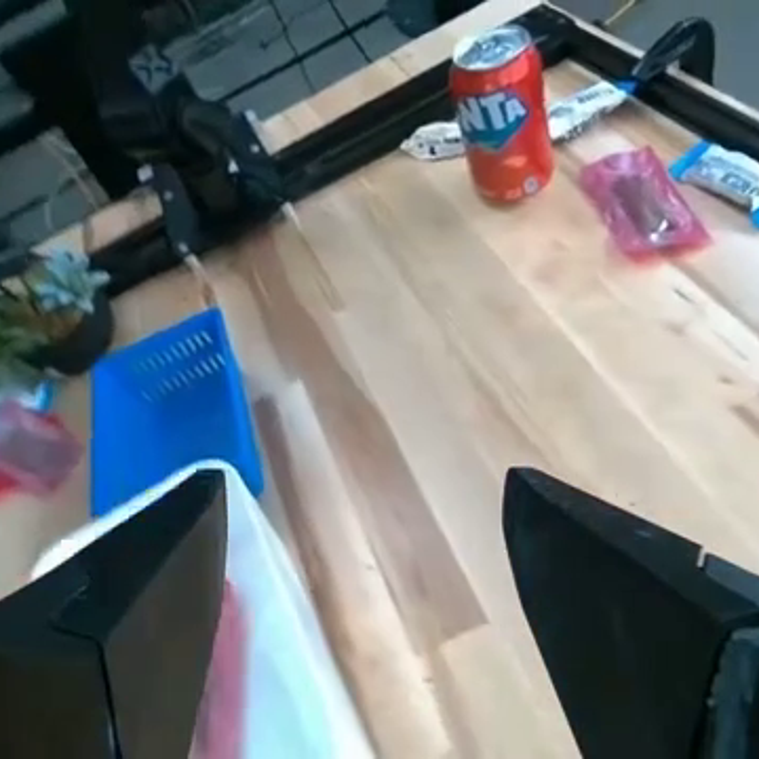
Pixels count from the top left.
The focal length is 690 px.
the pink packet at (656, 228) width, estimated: 5.4cm
